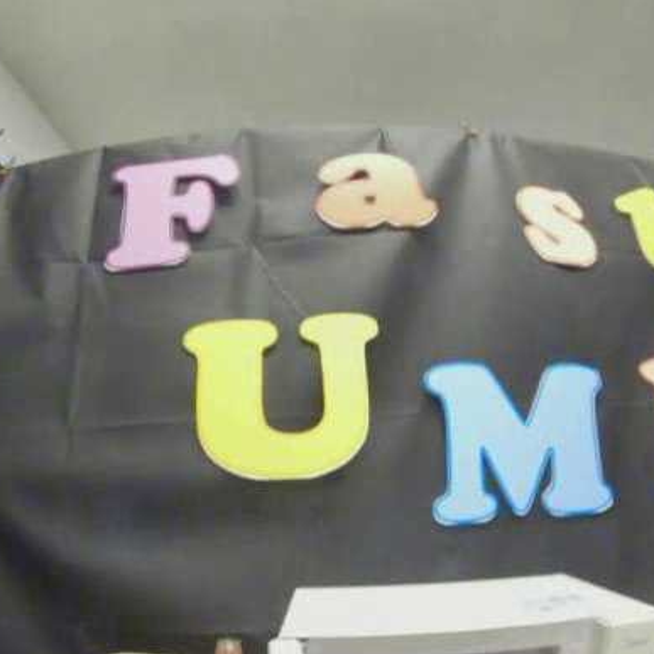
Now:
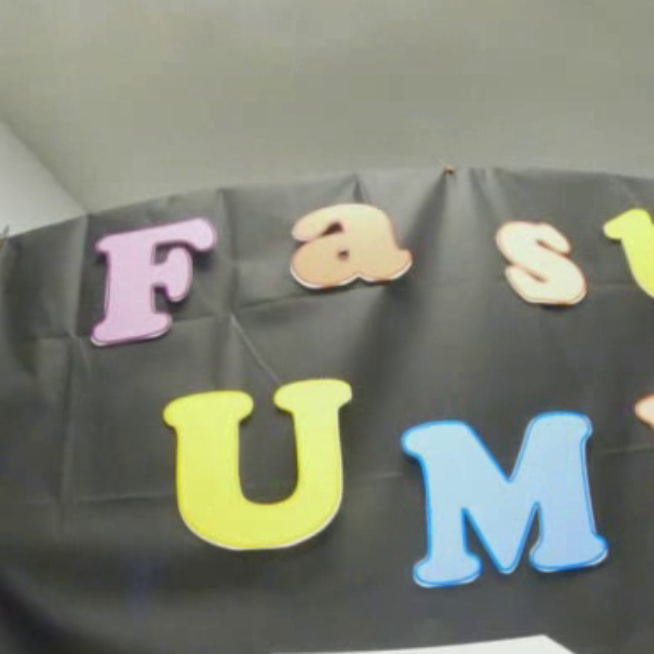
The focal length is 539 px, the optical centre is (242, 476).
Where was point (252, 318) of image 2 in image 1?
[275, 252]
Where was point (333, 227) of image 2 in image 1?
[360, 173]
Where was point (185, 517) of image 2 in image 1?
[204, 445]
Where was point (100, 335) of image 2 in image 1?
[114, 261]
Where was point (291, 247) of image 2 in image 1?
[317, 189]
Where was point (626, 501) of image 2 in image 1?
[630, 453]
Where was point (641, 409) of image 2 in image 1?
[645, 370]
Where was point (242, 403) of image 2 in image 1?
[266, 332]
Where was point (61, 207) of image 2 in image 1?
[60, 144]
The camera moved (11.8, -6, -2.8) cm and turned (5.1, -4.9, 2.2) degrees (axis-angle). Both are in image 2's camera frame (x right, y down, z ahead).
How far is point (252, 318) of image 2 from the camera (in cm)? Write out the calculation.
Match in image 1: (275, 252)
Lens distortion: too large to triangulate
Depth by eye ~ 108.6 cm
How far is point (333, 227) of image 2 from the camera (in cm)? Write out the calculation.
Match in image 1: (360, 173)
Lens distortion: too large to triangulate
Depth by eye ~ 111.8 cm
